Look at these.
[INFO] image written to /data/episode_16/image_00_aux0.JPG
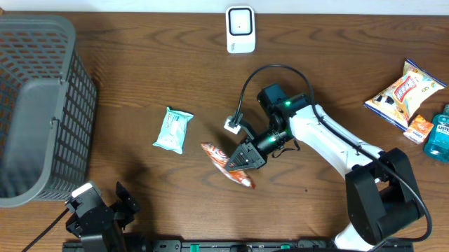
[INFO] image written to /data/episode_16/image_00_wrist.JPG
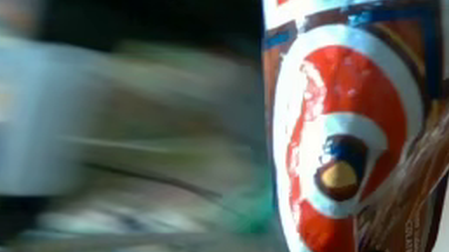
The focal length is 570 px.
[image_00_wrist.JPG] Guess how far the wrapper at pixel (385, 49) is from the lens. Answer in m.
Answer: 0.075
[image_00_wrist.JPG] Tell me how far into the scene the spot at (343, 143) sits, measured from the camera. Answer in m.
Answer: 0.074
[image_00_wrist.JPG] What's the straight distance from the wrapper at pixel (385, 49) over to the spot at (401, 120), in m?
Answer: 0.010
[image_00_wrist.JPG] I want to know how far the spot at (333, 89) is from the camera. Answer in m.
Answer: 0.075
